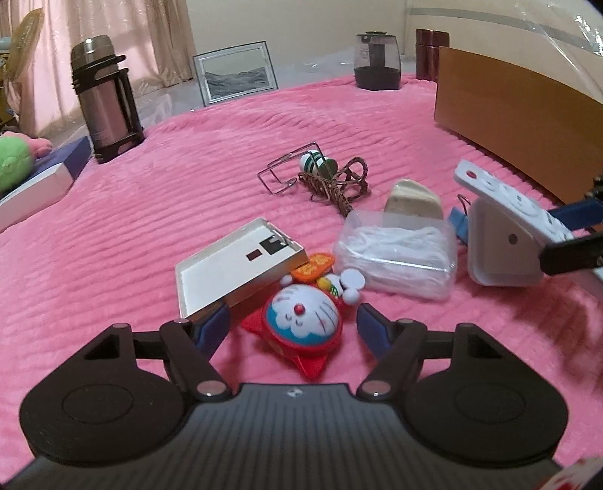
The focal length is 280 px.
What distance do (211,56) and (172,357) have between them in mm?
815

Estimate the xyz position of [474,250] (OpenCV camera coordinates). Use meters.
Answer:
(0.122, 0.007, 0.164)

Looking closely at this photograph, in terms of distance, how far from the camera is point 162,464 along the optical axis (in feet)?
0.113

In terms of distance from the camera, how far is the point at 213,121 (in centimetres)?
49.9

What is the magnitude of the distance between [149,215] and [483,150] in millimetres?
449

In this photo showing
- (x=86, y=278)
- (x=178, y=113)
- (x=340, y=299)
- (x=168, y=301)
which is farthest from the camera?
(x=178, y=113)

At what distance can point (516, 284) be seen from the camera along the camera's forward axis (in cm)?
15.0

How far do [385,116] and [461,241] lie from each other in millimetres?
316

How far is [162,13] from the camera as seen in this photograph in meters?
1.240

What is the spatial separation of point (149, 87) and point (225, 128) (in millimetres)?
1661

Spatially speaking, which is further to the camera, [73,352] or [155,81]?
[155,81]

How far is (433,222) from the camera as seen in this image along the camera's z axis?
0.192 metres

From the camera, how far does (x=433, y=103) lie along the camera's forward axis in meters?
0.486

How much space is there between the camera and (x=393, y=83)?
0.606m

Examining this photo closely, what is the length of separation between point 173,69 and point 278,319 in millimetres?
2001

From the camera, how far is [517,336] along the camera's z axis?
134 mm

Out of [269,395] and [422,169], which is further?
[422,169]

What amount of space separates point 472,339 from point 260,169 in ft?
0.996

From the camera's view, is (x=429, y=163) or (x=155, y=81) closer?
(x=429, y=163)

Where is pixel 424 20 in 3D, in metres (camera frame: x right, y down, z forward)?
(0.753, -1.274, 1.141)

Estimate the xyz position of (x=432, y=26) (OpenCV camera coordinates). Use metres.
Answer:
(0.779, -1.210, 1.115)

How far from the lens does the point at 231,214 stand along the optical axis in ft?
0.899

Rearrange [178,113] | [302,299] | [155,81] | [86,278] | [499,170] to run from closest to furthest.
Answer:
[302,299] → [86,278] → [499,170] → [178,113] → [155,81]
